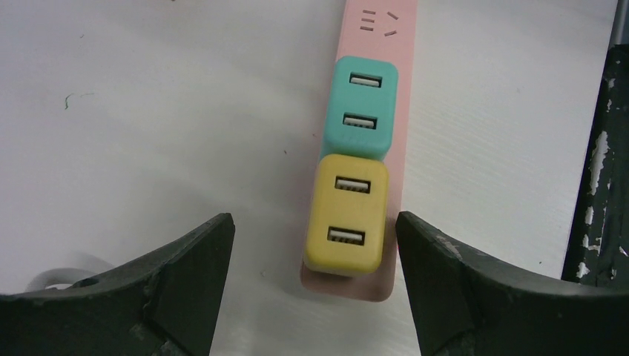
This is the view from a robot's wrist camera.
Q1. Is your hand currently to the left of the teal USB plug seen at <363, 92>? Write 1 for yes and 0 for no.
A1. 1

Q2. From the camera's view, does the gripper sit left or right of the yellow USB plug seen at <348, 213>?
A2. Left

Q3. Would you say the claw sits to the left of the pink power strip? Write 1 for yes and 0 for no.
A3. 1

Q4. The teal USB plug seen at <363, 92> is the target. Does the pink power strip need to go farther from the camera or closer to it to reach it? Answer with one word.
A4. Closer

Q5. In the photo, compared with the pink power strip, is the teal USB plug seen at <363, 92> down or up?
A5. Down

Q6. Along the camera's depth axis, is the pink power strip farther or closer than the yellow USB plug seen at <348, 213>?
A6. Farther

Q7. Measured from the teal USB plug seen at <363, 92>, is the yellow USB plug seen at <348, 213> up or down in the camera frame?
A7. Down

